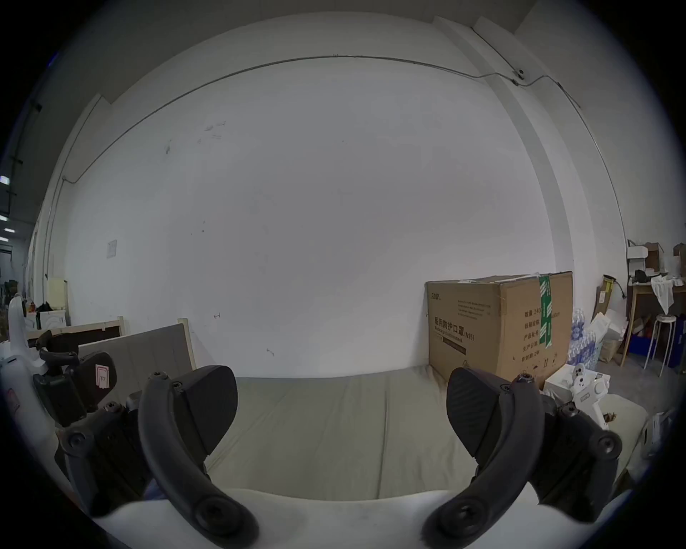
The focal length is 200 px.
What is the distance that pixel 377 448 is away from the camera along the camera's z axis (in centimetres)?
47.7

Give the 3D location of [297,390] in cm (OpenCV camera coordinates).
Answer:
(-23.0, 58.7, 91.0)

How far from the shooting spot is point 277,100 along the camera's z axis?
3.708ft

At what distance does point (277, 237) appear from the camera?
1096 millimetres

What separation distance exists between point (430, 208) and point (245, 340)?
53.19 inches

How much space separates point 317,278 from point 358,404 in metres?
0.666

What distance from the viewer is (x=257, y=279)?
1087 mm

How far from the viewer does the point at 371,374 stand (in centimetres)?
105.0

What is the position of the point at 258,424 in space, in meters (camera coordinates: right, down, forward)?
(-0.330, 0.583, 0.607)

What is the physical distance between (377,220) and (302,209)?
0.425 metres

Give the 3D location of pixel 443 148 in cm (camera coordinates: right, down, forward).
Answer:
(68.8, -86.7, 111.0)

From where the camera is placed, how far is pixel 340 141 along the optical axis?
3.658 ft

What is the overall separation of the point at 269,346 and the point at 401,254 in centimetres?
91.4

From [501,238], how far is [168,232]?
2.346m

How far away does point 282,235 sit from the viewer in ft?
3.598

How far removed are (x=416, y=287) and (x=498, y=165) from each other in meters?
1.203

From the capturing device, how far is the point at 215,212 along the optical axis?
1.100 meters

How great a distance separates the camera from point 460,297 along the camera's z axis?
74.7 cm
